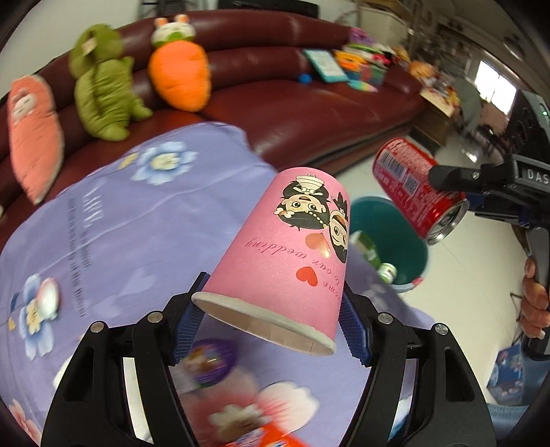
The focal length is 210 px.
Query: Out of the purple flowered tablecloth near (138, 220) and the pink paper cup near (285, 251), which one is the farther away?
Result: It would be the purple flowered tablecloth.
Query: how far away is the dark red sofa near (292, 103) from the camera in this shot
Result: I'd say 729 millimetres.
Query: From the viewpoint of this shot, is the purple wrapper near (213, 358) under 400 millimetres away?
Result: yes
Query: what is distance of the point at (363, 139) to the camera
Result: The depth is 851 millimetres.
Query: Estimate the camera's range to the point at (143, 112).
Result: It's roughly 596 millimetres from the lens.
